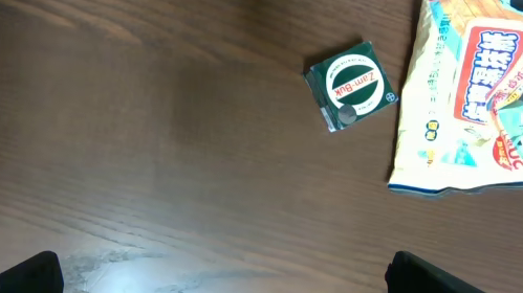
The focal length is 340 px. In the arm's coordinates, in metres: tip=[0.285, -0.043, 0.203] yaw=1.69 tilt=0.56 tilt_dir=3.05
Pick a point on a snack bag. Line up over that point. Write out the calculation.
Snack bag: pixel (476, 126)
Spot straight below the gripper: (188, 210)
Error right in the picture ≈ 0.249 m
Error up in the picture ≈ 0.077 m
Picture right, in the arm's axes = (cos(yaw), sin(yaw)) = (cos(1.69), sin(1.69)) = (-0.119, 0.993)
Picture up, in the arm's axes = (-sin(yaw), cos(yaw)) = (-0.993, -0.119)
Move = error right × picture right + error up × picture up = 0.249 × (-0.119, 0.993) + 0.077 × (-0.993, -0.119) = (-0.106, 0.238) m
Target = tip + move = (0.285, -0.043) + (-0.106, 0.238) = (0.179, 0.195) m
Distance to move = √((-0.106)² + 0.238²) = 0.261 m
Lined up before moving (within 0.02 m)? 0.261 ≥ 0.02, so no
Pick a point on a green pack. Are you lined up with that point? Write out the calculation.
Green pack: pixel (348, 82)
Spot straight below the gripper: (188, 210)
Error right in the picture ≈ 0.140 m
Error up in the picture ≈ 0.116 m
Picture right, in the arm's axes = (cos(yaw), sin(yaw)) = (cos(1.69), sin(1.69)) = (-0.119, 0.993)
Picture up, in the arm's axes = (-sin(yaw), cos(yaw)) = (-0.993, -0.119)
Move = error right × picture right + error up × picture up = 0.140 × (-0.119, 0.993) + 0.116 × (-0.993, -0.119) = (-0.132, 0.125) m
Target = tip + move = (0.285, -0.043) + (-0.132, 0.125) = (0.153, 0.082) m
Distance to move = √((-0.132)² + 0.125²) = 0.182 m
Lined up (within 0.02 m)? 0.182 ≥ 0.02, so no
